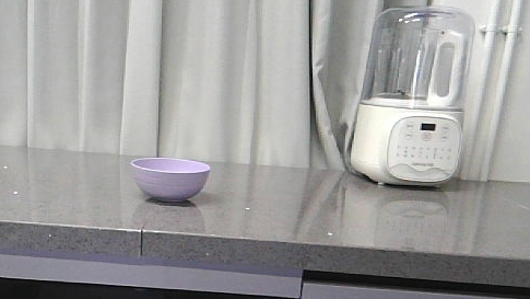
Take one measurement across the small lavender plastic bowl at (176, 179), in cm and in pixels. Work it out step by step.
Real size ≈ 11.3 cm
Edges: (136, 179), (205, 179)
Apparent size = 205 − 136 = 69 px
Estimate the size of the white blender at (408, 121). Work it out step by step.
Real size ≈ 36.6 cm
Edges: (402, 184), (421, 7)
Apparent size = √((421 − 402)² + (184 − 7)²) = 178 px
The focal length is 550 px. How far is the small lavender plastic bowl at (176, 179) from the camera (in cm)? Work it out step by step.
Distance = focal length × real size / apparent size = 550 × 11.3 / 69 = 90.1 cm
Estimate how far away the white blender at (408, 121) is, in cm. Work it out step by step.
Distance = focal length × real size / apparent size = 550 × 36.6 / 178 = 113.1 cm
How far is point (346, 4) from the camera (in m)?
1.293
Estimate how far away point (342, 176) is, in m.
1.275
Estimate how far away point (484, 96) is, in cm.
129.2
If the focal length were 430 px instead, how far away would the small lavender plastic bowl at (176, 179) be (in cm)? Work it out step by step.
Distance = focal length × real size / apparent size = 430 × 11.3 / 69 = 70.4 cm
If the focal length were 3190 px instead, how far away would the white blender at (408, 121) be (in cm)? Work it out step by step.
Distance = focal length × real size / apparent size = 3190 × 36.6 / 178 = 655.9 cm
